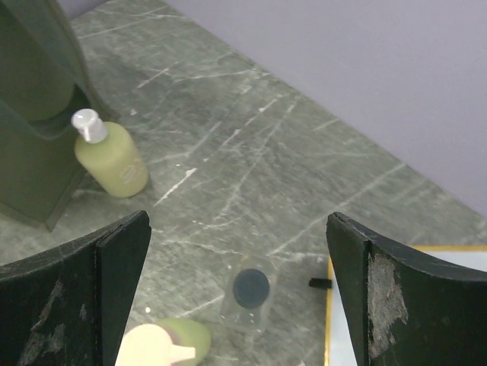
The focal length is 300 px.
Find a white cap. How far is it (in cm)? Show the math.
Location: (87, 121)
Edges: (79, 133), (99, 118)
Size in pixels = sqrt((99 - 79)**2 + (133 - 118)**2) = 25 px
Actual size ~ 3.1 cm
Distance = focal length * actual size / size in pixels = 300 * 3.1 / 25 = 37.2 cm
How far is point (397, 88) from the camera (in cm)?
46.9
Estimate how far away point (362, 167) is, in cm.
54.8
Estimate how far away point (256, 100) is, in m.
0.609
